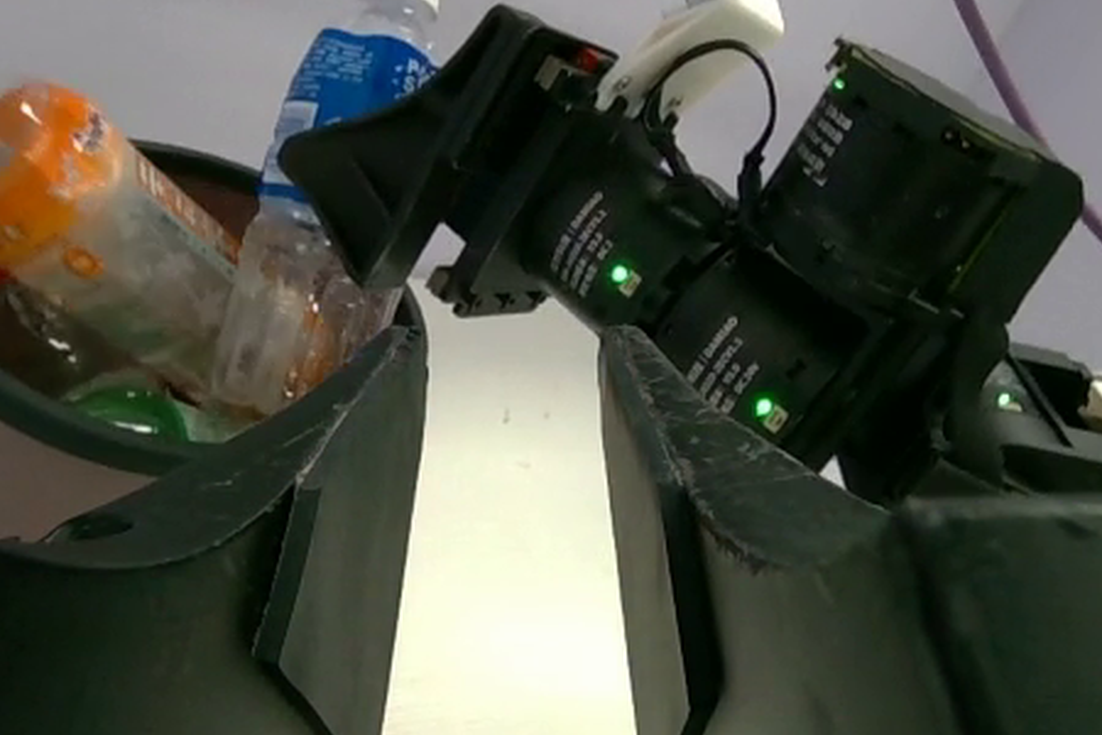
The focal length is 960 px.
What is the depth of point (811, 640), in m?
0.046
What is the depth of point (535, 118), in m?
0.289
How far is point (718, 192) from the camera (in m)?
0.292
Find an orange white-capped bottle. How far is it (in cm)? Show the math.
Location: (40, 187)
Opposite edges: (0, 265), (101, 114)
Apparent span = √((101 - 0)² + (265 - 114)²) = 182 px
Actual span ≈ 6.2 cm
Depth = focal length · actual span / apparent span = 960 · 6.2 / 182 = 32.7 cm
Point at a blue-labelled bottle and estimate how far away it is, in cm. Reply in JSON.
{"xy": [297, 322], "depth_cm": 36.2}
